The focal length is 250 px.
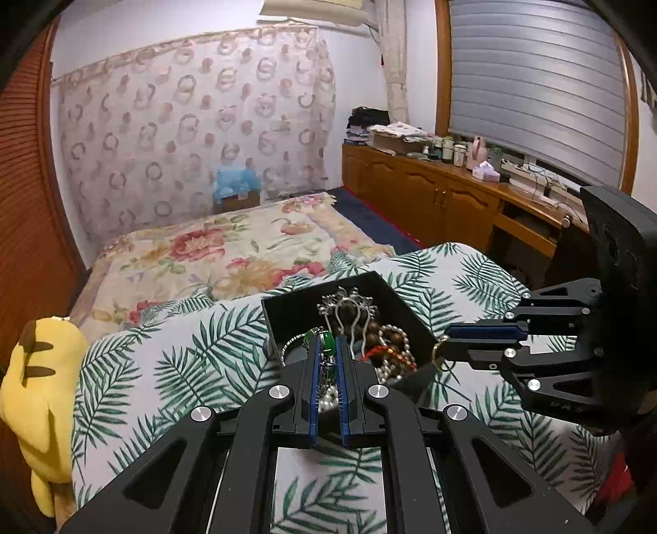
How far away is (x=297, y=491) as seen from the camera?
14.4 cm

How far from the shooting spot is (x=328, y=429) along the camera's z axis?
0.18m

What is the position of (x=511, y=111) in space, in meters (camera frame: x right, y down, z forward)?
(1.199, -1.099, 1.039)

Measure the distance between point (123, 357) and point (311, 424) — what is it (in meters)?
0.30

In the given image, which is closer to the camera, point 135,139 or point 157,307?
point 157,307

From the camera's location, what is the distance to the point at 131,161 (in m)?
1.29

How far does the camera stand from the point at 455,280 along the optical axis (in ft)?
1.16

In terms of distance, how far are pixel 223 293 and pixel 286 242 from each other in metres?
0.38

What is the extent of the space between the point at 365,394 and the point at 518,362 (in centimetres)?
9.6

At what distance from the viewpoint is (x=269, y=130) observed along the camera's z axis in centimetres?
172.3

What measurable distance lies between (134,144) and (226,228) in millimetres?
1194

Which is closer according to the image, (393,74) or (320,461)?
(320,461)

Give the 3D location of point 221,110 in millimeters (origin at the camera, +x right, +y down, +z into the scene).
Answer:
(-805, -1273, 1462)

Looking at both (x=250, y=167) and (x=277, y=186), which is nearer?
(x=250, y=167)

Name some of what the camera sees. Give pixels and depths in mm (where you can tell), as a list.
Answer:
- silver hairpin (347, 306): 265 mm
- wooden cabinet (431, 193): 1418 mm
- palm-leaf cloth (185, 370): 228 mm
- yellow plush toy (37, 386)
- black open box (394, 302): 249 mm
- gold ring (440, 353)

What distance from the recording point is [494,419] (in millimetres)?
180

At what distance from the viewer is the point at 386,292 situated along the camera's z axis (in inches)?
10.25

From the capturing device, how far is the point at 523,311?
0.14 m
